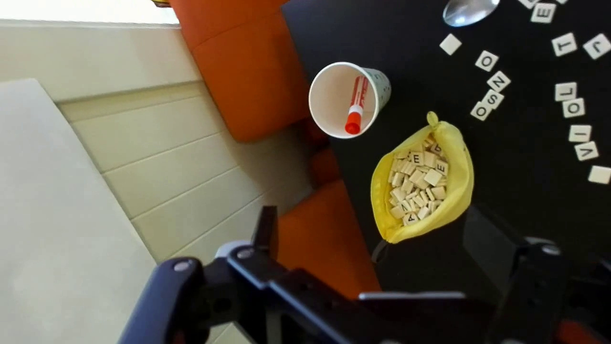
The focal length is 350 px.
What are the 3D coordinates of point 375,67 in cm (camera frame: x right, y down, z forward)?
(9.6, -15.2, 49.6)

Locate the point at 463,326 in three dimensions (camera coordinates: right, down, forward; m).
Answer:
(0.038, 0.037, 0.085)

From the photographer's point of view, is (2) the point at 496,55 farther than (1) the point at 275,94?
No

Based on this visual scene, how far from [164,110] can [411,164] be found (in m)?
0.448

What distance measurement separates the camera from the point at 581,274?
0.373 ft

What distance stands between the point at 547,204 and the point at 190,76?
0.637m

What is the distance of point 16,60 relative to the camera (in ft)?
1.522

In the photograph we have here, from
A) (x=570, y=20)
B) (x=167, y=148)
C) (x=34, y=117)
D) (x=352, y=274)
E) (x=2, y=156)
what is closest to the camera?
(x=570, y=20)

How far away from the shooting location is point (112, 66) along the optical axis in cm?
56.7

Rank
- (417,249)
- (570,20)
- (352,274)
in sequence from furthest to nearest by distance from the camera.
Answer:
1. (352,274)
2. (417,249)
3. (570,20)

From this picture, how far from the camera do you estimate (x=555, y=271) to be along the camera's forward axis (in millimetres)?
98

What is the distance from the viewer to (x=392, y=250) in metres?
0.580

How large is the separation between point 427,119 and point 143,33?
51.6cm

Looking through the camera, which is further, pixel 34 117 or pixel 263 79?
pixel 263 79

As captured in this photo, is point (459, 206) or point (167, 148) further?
point (167, 148)

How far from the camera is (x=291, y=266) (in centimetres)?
73.5

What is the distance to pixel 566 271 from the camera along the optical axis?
0.328ft

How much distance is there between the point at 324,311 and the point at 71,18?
0.661m

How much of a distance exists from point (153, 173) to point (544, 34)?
1.924ft

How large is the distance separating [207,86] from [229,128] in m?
0.105

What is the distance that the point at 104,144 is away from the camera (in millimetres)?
539

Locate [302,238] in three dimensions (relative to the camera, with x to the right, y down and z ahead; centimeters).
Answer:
(-1.1, 13.5, 74.1)

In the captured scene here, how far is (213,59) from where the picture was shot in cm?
66.1
